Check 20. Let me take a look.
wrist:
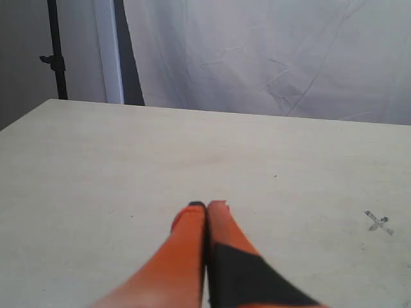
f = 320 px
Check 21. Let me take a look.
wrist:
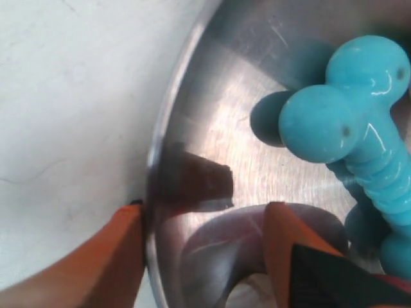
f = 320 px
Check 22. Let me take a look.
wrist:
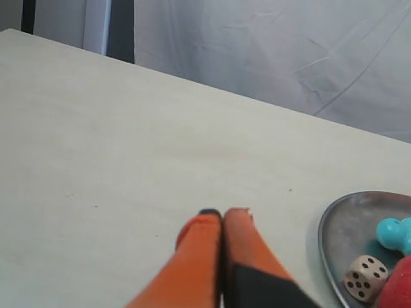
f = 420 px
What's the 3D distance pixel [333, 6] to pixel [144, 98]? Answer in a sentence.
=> As the crow flies, pixel [333, 6] to pixel [144, 98] is 38.5 cm.
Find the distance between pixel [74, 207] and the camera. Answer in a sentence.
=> The depth of pixel [74, 207] is 39.1 cm.
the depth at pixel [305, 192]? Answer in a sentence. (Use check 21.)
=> The photo places pixel [305, 192] at a depth of 15.1 cm.
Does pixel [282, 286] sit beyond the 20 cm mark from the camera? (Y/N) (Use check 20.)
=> N
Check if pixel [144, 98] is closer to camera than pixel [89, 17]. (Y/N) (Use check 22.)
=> Y
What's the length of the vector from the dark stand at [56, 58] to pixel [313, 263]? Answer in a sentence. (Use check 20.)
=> In the real scene, the dark stand at [56, 58] and pixel [313, 263] are separated by 69.6 cm, point to point.
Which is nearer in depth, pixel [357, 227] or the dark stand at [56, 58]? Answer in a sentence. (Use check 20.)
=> Out of pixel [357, 227] and the dark stand at [56, 58], closest to the camera is pixel [357, 227].
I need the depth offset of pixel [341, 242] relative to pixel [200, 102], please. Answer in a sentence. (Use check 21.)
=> From the viewpoint, pixel [341, 242] is farther than pixel [200, 102] by approximately 4.9 cm.
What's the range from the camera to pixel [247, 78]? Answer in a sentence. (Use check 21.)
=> The depth of pixel [247, 78] is 12.6 cm.
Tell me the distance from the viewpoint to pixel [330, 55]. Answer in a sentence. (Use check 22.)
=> The distance from the camera to pixel [330, 55] is 77.3 cm.
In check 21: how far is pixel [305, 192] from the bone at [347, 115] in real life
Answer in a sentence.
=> In the real scene, the bone at [347, 115] and pixel [305, 192] are separated by 5.0 cm, point to point.
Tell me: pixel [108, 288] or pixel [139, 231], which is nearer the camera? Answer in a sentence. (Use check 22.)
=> Depth-wise, of pixel [108, 288] and pixel [139, 231], the nearer is pixel [108, 288].
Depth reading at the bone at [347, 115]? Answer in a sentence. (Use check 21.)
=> The photo places the bone at [347, 115] at a depth of 11.5 cm.
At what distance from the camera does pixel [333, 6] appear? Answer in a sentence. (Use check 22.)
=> Pixel [333, 6] lies at roughly 72.6 cm from the camera.
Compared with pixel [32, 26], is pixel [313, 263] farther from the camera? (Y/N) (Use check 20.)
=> N
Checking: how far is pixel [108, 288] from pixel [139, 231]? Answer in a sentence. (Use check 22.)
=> Pixel [108, 288] and pixel [139, 231] sit about 6.6 cm from each other.
